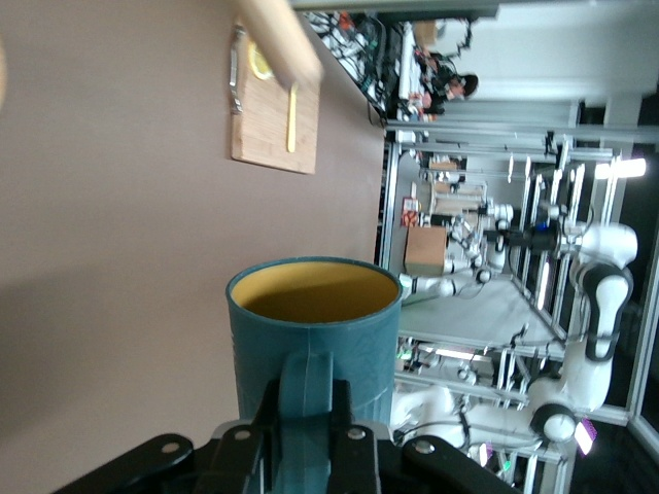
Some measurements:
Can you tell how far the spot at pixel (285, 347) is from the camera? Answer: approximately 14.5 centimeters
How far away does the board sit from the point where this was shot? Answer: approximately 63.1 centimeters
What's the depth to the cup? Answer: approximately 14.2 centimeters
